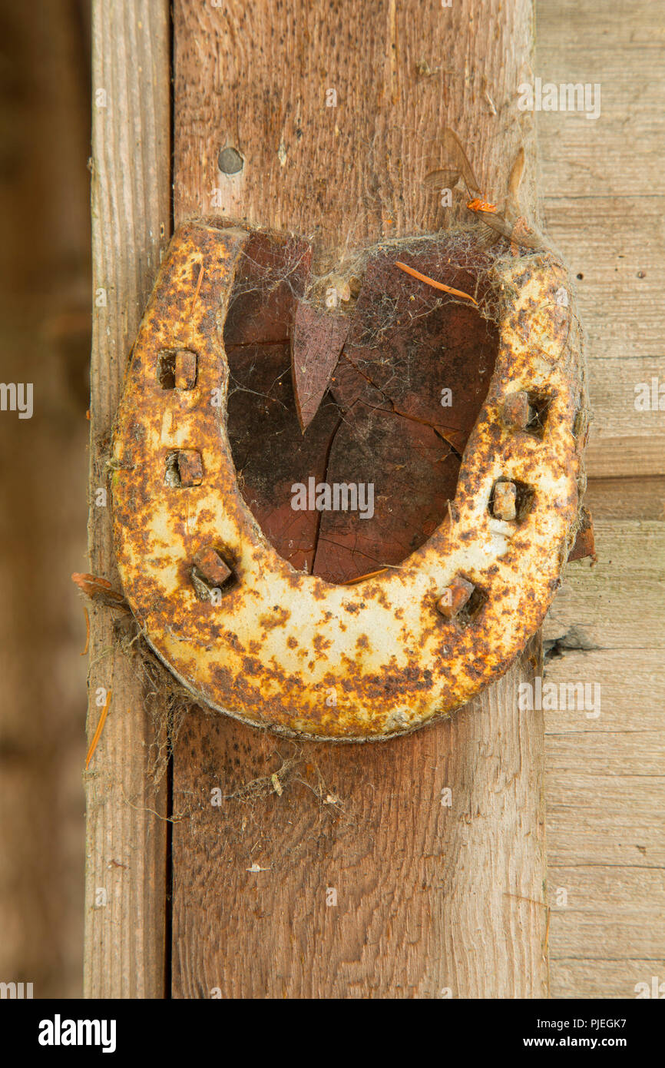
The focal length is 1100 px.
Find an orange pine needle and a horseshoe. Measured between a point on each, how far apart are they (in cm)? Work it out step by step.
Orange pine needle: at (98, 730), depth ~ 31.4 cm
Horseshoe: at (312, 618), depth ~ 28.6 cm
Gap across the image ~ 7.0 cm
Depth gap = 31.4 - 28.6 = 2.8 cm
Distance = sqrt(gap across the image**2 + depth gap**2) = sqrt(7.0**2 + 2.8**2) = 7.5 cm
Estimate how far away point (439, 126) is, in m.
0.31
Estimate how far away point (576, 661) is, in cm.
35.5
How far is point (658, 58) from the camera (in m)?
0.35
